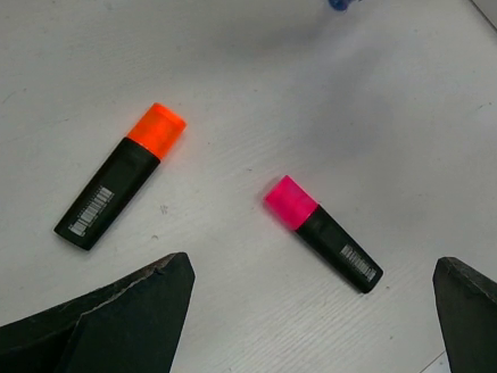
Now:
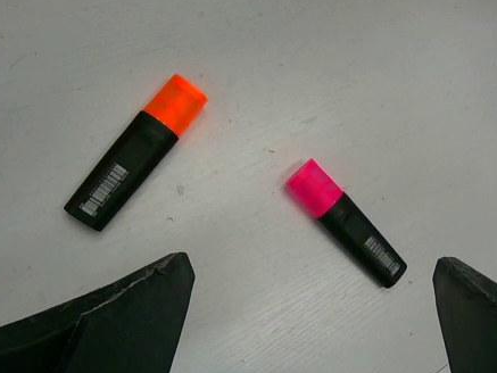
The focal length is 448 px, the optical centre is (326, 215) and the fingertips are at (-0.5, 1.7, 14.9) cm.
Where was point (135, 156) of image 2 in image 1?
[120, 179]
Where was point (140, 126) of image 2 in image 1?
[124, 151]
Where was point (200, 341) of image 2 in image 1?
[187, 351]
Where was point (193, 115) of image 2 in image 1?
[174, 139]
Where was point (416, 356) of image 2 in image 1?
[397, 359]
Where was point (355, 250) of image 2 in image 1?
[332, 259]
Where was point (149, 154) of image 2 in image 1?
[133, 176]
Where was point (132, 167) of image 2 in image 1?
[117, 189]
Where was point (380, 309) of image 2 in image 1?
[360, 315]
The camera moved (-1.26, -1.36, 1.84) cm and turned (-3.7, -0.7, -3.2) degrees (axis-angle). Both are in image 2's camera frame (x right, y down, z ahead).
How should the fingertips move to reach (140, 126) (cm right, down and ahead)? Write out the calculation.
In image 1: (124, 151)
Lens distortion: small
With the camera's turn undone = (124, 151) rotated by (3.7, 0.7, 3.2) degrees = (133, 110)
Shift in y = 110 − 126 = -16 px
Pixels from centre = 110 − 215 = -105 px
Depth = (focal length × move down − pixels from centre × move ahead) / shift = (448 × (-1.36) − (-105) × 1.84) / (-16) = (-609.28 − (-193.2)) / (-16) = -416.08 / (-16) = 26.0 cm
Right of the camera = (x − centre x) × depth / focal length = (140 − 326) × 26.0 / 448 = -10.8 cm
Down from the camera = (y − centre y) × depth / focal length = (126 − 215) × 26.0 / 448 = -5.2 cm
From the fingertips = (right, down, depth) − fingertips = (-10.8, -5.2, 26.0) − (-0.5, 1.7, 14.9) = (-10.3, -6.9, 11.1) cm
Is that point where the fingertips would close? no
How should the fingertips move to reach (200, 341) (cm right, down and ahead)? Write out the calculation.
In image 1: (187, 351)
Lens distortion: small
With the camera's turn undone = (187, 351) rotated by (3.7, 0.7, 3.2) degrees = (189, 312)
Shift in y = 312 − 341 = -29 px
Pixels from centre = 312 − 215 = 97 px
Depth = (focal length × move down − pixels from centre × move ahead) / shift = (448 × (-1.36) − 97 × 1.84) / (-29) = (-609.28 − 178.48) / (-29) = -787.76 / (-29) = 27.2 cm
Right of the camera = (x − centre x) × depth / focal length = (200 − 326) × 27.2 / 448 = -7.6 cm
Down from the camera = (y − centre y) × depth / focal length = (341 − 215) × 27.2 / 448 = 7.6 cm
From the fingertips = (right, down, depth) − fingertips = (-7.6, 7.6, 27.2) − (-0.5, 1.7, 14.9) = (-7.1, 5.9, 12.3) cm
Is that point where the fingertips would close? no
